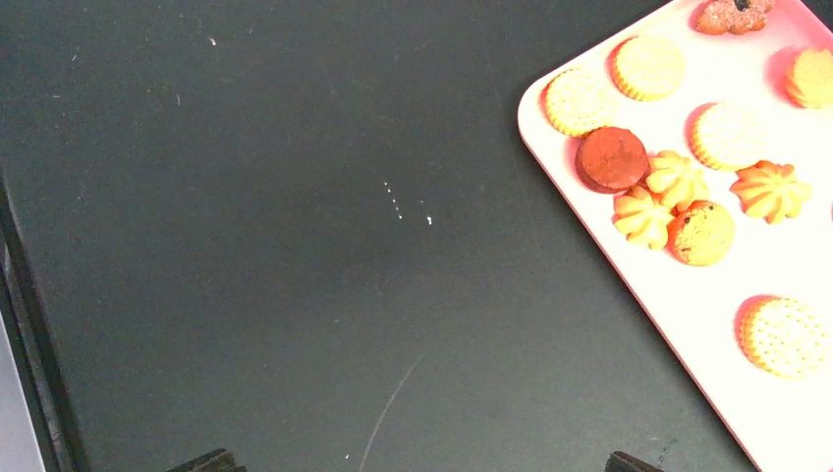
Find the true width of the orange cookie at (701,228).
4.3 cm
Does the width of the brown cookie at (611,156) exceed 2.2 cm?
yes
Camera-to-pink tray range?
25.6 cm
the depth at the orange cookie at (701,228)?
26.5 cm
